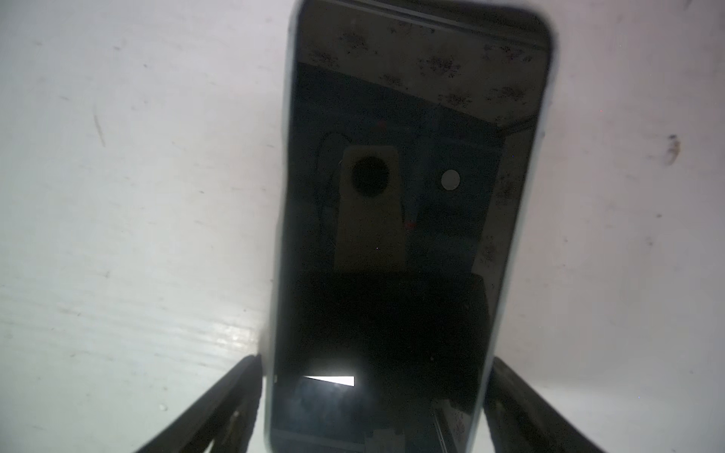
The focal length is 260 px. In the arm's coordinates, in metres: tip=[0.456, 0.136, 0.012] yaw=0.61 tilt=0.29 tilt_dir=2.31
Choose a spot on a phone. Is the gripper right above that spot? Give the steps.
Phone: at (392, 235)
Going straight down, the gripper lands at: (364, 369)
Gap right in the picture ≈ 0.009 m
Gap up in the picture ≈ 0.049 m
Picture right, in the arm's axes = (cos(yaw), sin(yaw)) = (cos(0.61), sin(0.61)) = (0.820, 0.573)
Picture up, in the arm's axes = (-sin(yaw), cos(yaw)) = (-0.573, 0.820)
Move = gap right × picture right + gap up × picture up = 0.009 × (0.820, 0.573) + 0.049 × (-0.573, 0.820) = (-0.021, 0.045) m
Target = tip + move = (0.456, 0.136) + (-0.021, 0.045) = (0.435, 0.181) m
Distance to move = √((-0.021)² + 0.045²) = 0.050 m
Lined up (within 0.02 m)? 0.050 ≥ 0.02, so no
